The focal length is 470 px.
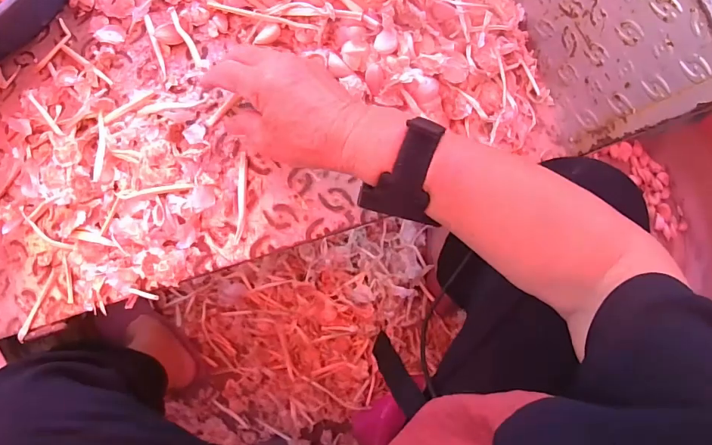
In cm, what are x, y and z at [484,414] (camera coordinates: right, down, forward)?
(8.3, 11.2, 26.0)

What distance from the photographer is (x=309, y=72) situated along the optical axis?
0.313 m

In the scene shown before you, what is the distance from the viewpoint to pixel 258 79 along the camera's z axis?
298 mm

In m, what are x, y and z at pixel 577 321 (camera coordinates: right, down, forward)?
(0.150, 0.060, 0.280)

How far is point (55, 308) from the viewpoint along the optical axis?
1.124ft

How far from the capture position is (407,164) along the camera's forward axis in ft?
0.958

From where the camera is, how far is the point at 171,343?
24.90 inches

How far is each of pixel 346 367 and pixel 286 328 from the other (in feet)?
0.344

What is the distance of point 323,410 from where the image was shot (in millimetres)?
683

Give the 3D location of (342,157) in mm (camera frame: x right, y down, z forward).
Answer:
(-8, -42, 304)

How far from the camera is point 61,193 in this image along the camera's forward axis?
34.5 centimetres

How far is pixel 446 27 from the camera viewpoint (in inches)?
15.99

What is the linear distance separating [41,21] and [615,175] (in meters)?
0.543

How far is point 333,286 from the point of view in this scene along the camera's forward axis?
2.144ft

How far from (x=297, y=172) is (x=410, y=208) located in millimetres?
119
